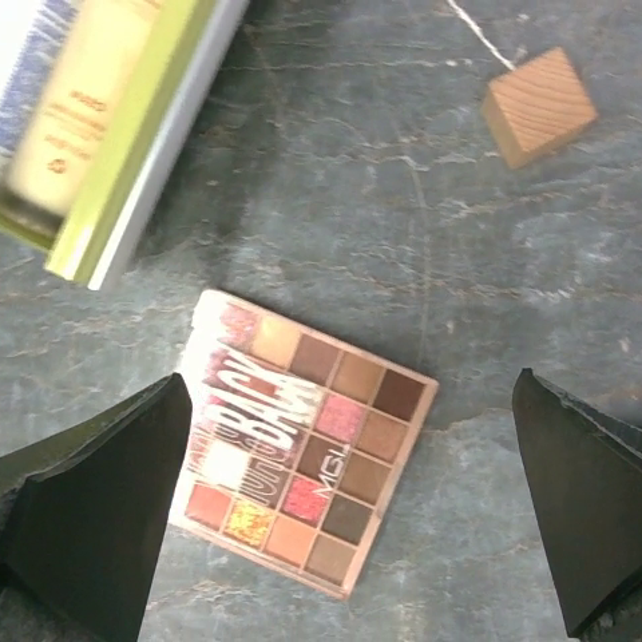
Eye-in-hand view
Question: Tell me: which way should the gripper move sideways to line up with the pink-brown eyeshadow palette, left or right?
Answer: Left.

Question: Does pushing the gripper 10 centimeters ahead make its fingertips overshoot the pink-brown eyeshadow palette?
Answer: Yes.

